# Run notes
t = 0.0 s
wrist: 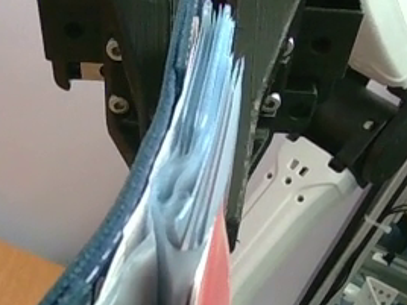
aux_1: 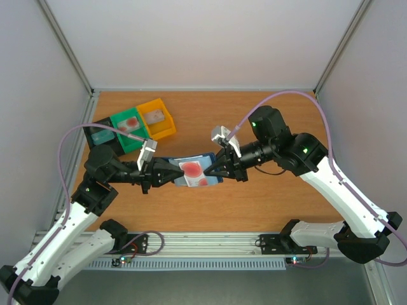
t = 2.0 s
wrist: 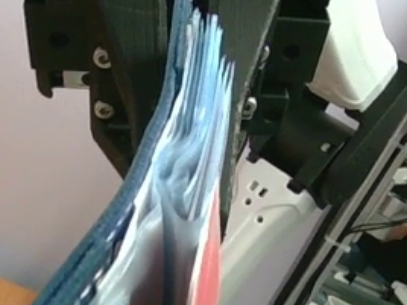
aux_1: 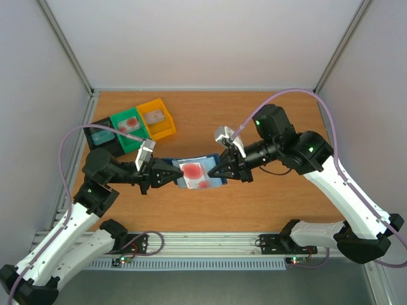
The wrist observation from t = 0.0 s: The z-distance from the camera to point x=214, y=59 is 11cm.
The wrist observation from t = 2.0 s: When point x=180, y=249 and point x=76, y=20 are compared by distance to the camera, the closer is point x=180, y=249.
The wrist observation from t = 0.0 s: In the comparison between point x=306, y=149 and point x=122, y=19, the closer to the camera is point x=122, y=19.
